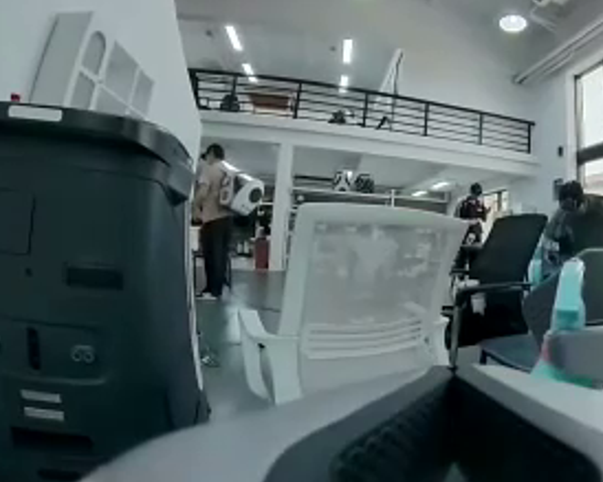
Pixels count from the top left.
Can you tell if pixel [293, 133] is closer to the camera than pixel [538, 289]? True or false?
False.
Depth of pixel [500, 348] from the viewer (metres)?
1.03 metres.
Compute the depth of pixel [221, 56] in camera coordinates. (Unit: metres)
5.78 metres.
